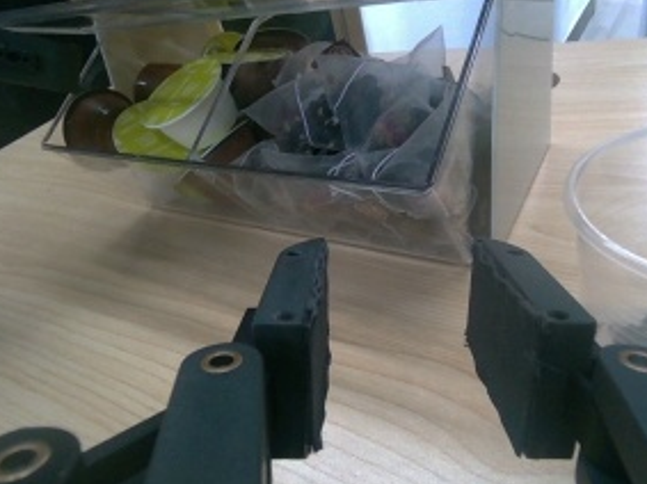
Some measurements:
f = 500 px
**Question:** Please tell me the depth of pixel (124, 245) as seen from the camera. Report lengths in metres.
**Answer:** Estimated at 0.352 m.

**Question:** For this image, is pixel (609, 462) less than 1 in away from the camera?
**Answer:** No

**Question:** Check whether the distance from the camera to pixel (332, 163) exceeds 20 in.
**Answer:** No

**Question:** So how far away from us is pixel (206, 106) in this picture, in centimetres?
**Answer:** Roughly 26.3 cm.

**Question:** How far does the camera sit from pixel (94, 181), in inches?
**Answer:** I'd say 17.7 in.

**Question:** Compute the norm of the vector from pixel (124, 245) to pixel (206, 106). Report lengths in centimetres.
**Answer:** I get 13.8 cm.

